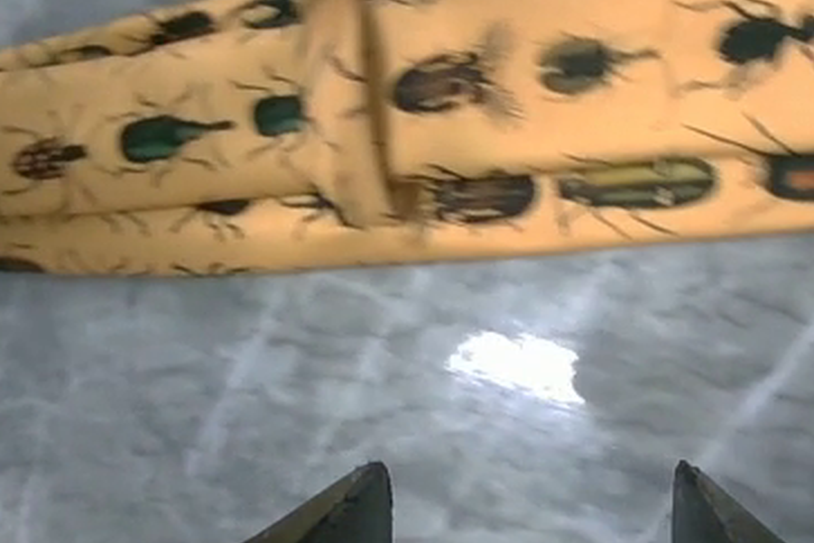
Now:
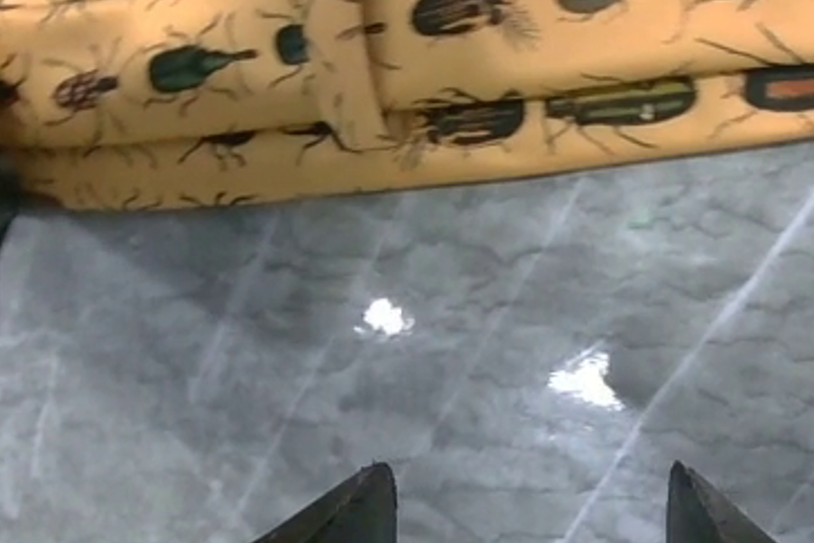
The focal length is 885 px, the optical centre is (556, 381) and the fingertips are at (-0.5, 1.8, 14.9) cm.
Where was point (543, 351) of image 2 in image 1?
[564, 435]
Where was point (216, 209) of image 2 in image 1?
[212, 280]
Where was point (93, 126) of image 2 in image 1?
[59, 195]
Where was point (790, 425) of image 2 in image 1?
out of view
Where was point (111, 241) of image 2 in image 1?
[99, 310]
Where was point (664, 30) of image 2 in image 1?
[651, 115]
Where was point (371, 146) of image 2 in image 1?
[375, 222]
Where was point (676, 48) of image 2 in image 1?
[663, 133]
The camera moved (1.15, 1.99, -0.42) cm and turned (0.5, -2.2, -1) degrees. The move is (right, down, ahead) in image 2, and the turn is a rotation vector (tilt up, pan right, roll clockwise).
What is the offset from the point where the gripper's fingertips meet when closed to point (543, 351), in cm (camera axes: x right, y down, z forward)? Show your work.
Match in image 1: (564, 435)
Lens distortion: small
Corrected for the turn = (564, 435) rotated by (-0.5, 2.2, 1) degrees = (597, 443)
Parallax in y = 443 − 351 = 92 px
Pixels from centre = 443 − 381 = 62 px
Depth = (focal length × move down − pixels from centre × move ahead) / parallax = (885 × 1.99 − 62 × (-0.42)) / 92 = (1761.15 − (-26.04)) / 92 = 1787.19 / 92 = 19.4 cm
Right of the camera = (x − centre x) × depth / focal length = (543 − 556) × 19.4 / 885 = -0.3 cm
Down from the camera = (y − centre y) × depth / focal length = (351 − 381) × 19.4 / 885 = -0.7 cm
Offset = (right, down, depth) − fingertips = (-0.3, -0.7, 19.4) − (-0.5, 1.8, 14.9) = (0.2, -2.5, 4.5) cm
Between the fingers? no
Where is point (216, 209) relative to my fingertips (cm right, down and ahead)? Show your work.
Match in image 1: (212, 280)
Lens distortion: small
Corrected for the turn = (212, 280) rotated by (-0.5, 2.2, 1) degrees = (253, 284)
Parallax in y = 284 − 209 = 75 px
Pixels from centre = 284 − 381 = -97 px
Depth = (focal length × move down − pixels from centre × move ahead) / parallax = (885 × 1.99 − (-97) × (-0.42)) / 75 = (1761.15 − 40.74) / 75 = 1720.41 / 75 = 22.9 cm
Right of the camera = (x − centre x) × depth / focal length = (216 − 556) × 22.9 / 885 = -8.8 cm
Down from the camera = (y − centre y) × depth / focal length = (209 − 381) × 22.9 / 885 = -4.5 cm
Offset = (right, down, depth) − fingertips = (-8.8, -4.5, 22.9) − (-0.5, 1.8, 14.9) = (-8.3, -6.3, 8.0) cm
Between the fingers? no
